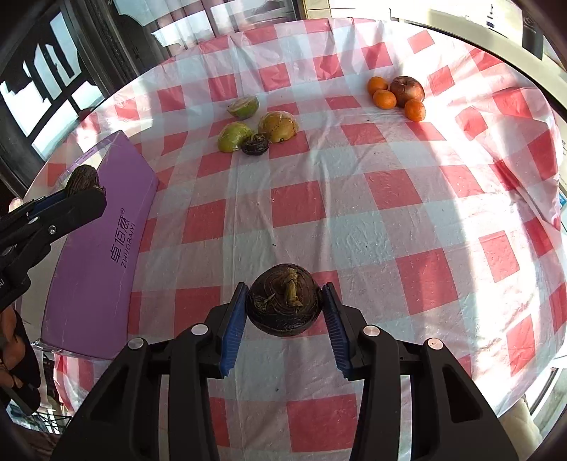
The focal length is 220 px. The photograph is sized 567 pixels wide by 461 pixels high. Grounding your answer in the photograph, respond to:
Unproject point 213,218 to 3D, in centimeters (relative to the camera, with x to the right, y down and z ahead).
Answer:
(-8.5, -2.1, 25.3)

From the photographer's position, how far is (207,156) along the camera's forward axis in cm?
32.5

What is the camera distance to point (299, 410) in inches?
5.40

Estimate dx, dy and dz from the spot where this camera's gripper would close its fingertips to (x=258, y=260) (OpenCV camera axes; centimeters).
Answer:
(-2.6, -1.2, 8.4)

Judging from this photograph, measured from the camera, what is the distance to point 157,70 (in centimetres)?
28.2

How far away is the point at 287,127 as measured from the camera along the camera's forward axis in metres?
0.291

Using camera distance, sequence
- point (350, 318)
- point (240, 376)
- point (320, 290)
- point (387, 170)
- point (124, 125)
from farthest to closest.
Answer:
point (124, 125), point (387, 170), point (240, 376), point (320, 290), point (350, 318)

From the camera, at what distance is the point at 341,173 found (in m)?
0.249

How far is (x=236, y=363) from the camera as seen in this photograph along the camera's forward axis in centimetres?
16.7

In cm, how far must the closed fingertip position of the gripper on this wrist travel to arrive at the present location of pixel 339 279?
7.6

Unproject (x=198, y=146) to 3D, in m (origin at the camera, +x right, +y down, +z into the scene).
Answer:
(-0.154, -0.161, 0.350)

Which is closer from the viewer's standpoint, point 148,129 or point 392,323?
point 392,323

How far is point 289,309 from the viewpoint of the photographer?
10.2 centimetres

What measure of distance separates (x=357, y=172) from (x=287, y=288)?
194mm

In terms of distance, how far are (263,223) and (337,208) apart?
0.081m

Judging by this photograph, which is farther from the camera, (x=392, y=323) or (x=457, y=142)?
(x=457, y=142)

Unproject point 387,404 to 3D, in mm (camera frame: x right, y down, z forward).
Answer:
(29, 47, 42)

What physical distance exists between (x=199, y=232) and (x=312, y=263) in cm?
13.8

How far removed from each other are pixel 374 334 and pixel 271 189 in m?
0.212

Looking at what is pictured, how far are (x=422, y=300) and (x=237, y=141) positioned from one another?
317 mm

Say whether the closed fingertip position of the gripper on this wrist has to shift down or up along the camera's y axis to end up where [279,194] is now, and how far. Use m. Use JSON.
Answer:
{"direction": "up", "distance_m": 0.084}

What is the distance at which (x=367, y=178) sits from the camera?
0.783ft

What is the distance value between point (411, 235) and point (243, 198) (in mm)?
195

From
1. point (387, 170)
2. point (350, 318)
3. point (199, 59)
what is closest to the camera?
point (350, 318)

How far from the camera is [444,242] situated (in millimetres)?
181

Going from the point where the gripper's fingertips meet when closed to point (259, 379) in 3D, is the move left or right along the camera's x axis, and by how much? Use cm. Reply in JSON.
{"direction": "left", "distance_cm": 2.2}

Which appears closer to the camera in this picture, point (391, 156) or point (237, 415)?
point (237, 415)
